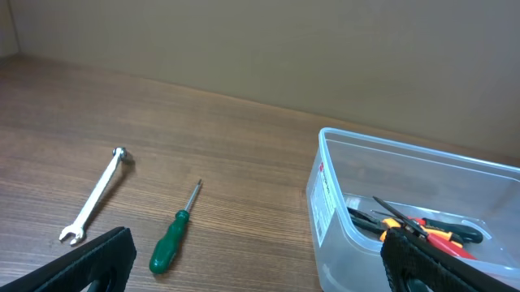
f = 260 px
how far ahead of the gripper tips is the container at column 441, row 186 along its axis 24.4 centimetres
Needed: the hand-frame displacement taking the fingertips to the green screwdriver at column 165, row 251. Left: 8.8 centimetres, then down: 12.4 centimetres, then forward: 10.6 centimetres
What's the lateral misalignment of the container at column 441, row 186 relative to the jaws? Right: 26.1 centimetres
